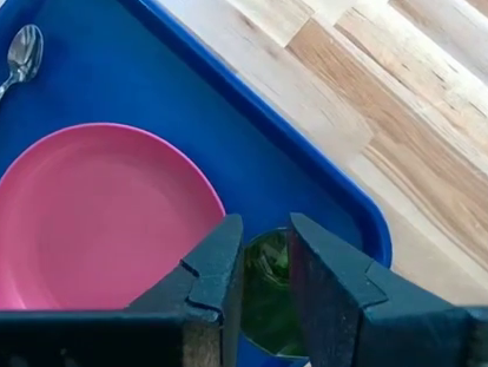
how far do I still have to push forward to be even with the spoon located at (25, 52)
30.9 centimeters
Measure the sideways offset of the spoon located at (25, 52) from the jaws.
Left by 22.4 centimeters
